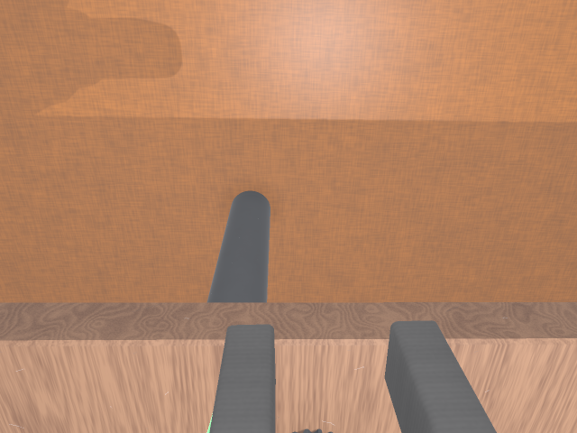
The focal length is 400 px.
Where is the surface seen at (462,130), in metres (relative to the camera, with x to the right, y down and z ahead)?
(0.370, -0.183, 0.856)

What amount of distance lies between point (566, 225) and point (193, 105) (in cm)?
90.4

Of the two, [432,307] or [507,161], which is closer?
[432,307]

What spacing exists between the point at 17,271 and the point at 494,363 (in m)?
1.099

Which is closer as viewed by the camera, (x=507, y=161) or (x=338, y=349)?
(x=338, y=349)

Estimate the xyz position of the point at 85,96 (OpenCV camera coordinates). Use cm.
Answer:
(-40.7, -24.1, 80.7)

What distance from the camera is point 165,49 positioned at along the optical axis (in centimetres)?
77.3

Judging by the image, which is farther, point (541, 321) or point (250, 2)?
point (250, 2)

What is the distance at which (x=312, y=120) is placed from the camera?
0.839 m

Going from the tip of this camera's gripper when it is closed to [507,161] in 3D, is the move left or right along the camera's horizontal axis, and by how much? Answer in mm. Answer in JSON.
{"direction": "right", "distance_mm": 473}

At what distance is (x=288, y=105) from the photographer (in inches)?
32.49

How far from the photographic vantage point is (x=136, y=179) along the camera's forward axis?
887 mm

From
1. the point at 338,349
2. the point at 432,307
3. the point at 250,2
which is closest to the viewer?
the point at 338,349

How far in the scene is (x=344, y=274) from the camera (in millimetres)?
1010

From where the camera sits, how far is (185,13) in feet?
2.451

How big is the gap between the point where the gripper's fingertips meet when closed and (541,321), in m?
0.157

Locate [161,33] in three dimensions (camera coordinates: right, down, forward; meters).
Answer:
(-0.239, -0.345, 0.761)

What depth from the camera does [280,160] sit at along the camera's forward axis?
0.875 m

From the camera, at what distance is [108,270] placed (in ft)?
3.238

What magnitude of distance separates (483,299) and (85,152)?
1.025m

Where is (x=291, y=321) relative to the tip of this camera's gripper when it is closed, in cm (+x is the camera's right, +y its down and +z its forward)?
(-0.7, 2.1, 10.5)

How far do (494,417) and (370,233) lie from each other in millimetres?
766

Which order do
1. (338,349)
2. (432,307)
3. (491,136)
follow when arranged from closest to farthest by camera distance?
(338,349), (432,307), (491,136)

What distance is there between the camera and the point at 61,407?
0.191 meters

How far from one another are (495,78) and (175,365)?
85.7cm

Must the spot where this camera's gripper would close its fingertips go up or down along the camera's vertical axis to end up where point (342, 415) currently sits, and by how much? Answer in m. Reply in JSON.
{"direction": "down", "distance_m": 0.069}

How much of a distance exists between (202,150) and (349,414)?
737mm
